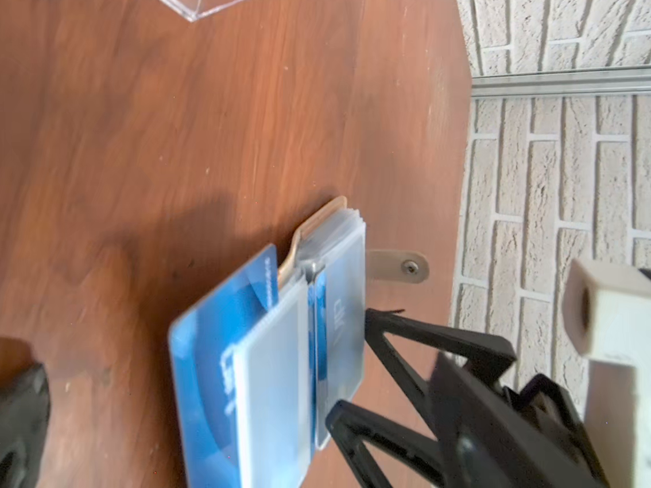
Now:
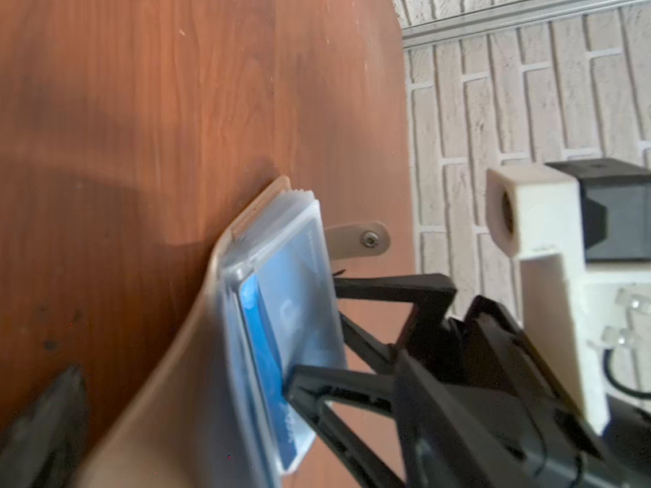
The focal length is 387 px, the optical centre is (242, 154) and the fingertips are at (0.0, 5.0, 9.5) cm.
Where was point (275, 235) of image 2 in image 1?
[336, 243]
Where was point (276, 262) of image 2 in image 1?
[337, 266]
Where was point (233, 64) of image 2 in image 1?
[318, 96]
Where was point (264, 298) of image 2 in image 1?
[327, 293]
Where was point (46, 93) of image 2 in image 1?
[199, 105]
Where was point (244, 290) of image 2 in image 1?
[318, 282]
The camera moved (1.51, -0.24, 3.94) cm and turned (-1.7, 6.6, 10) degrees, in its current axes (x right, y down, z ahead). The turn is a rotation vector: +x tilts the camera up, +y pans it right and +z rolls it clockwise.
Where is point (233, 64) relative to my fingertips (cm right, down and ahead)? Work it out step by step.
In image 1: (318, 96)
Lens distortion: small
Without the rotation = (318, 96) rotated by (1.7, -6.6, -10) degrees = (261, 77)
Shift in x = 261 - 233 = 28 px
Pixels from centre = 261 - 242 = 19 px
Depth = (focal length * move right - pixels from centre * move ahead) / shift = (387 * 1.51 - 19 * 3.94) / 28 = (584.37 - 74.86) / 28 = 509.51 / 28 = 18.2 cm
Right of the camera: about -0.4 cm
Down from the camera: about -4.0 cm
From the fingertips = (right, down, depth) - fingertips = (-0.4, -4.0, 18.2) - (0.0, 5.0, 9.5) = (-0.4, -9.0, 8.7) cm
If I closed now, would that point be between the fingertips? no
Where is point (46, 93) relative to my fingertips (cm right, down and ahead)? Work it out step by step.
In image 1: (199, 105)
Lens distortion: small
Without the rotation = (199, 105) rotated by (1.7, -6.6, -10) degrees = (144, 105)
Shift in x = 144 - 46 = 98 px
Pixels from centre = 144 - 242 = -98 px
Depth = (focal length * move right - pixels from centre * move ahead) / shift = (387 * 1.51 - (-98) * 3.94) / 98 = (584.37 - (-386.12)) / 98 = 970.49 / 98 = 9.9 cm
Right of the camera = (x - centre x) * depth / focal length = (46 - 242) * 9.9 / 387 = -5.0 cm
Down from the camera = (y - centre y) * depth / focal length = (93 - 154) * 9.9 / 387 = -1.6 cm
From the fingertips = (right, down, depth) - fingertips = (-5.0, -1.6, 9.9) - (0.0, 5.0, 9.5) = (-5.0, -6.6, 0.4) cm
If I closed now, would that point be between the fingertips? no
